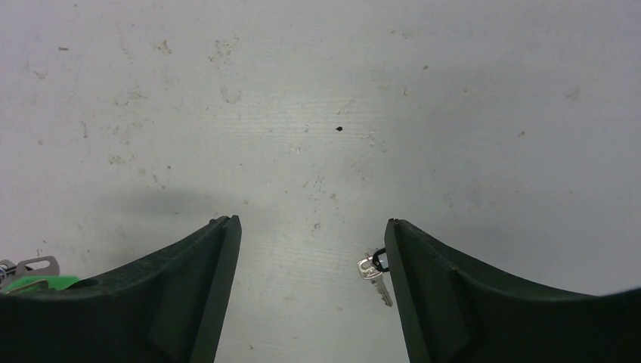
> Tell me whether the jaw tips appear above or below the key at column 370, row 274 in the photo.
The jaw tips appear above the key at column 370, row 274 in the photo.
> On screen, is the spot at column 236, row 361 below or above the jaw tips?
In the camera image, the spot at column 236, row 361 is below the jaw tips.
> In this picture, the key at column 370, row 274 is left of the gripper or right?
Right for the key at column 370, row 274.
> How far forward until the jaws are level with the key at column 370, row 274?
5.6 cm forward.
